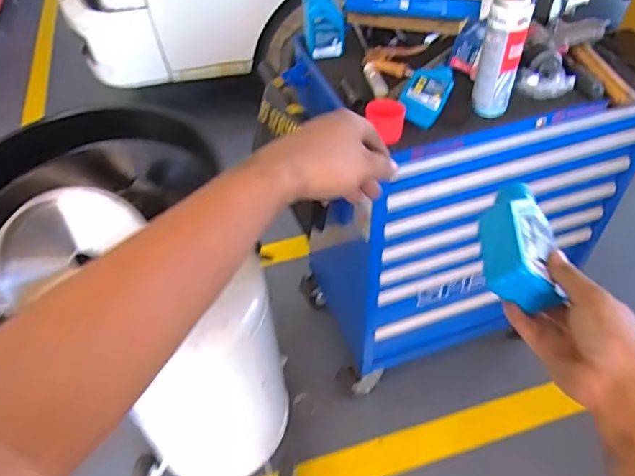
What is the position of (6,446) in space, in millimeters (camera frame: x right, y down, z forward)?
(-150, 101, 240)

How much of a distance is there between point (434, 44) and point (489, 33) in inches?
7.49

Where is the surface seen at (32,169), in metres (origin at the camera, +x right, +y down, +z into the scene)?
(-0.450, -0.109, 0.786)

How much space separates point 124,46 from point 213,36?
33.4 cm

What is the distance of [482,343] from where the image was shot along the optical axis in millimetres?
1494

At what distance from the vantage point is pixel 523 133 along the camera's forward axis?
0.926 metres

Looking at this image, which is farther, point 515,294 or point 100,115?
point 100,115

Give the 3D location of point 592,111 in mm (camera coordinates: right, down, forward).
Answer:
(506, -233, 935)

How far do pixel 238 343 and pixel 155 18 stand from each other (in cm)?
137.7

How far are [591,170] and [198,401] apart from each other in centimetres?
109.9

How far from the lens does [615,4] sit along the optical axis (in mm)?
1778

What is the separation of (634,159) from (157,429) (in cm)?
132.3

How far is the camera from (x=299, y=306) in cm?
166.7

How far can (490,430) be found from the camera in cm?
142.0

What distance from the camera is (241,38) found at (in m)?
1.999

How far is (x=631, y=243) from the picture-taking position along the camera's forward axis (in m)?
1.835

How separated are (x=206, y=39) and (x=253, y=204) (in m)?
1.824

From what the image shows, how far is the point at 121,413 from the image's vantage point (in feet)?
0.985

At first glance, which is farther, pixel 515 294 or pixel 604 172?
pixel 604 172

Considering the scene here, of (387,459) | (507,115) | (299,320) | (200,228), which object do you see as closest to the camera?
(200,228)

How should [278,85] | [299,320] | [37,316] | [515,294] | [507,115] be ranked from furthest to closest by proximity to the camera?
[299,320] → [278,85] → [507,115] → [515,294] → [37,316]

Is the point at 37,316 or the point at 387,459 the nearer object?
the point at 37,316

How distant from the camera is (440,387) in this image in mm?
1508
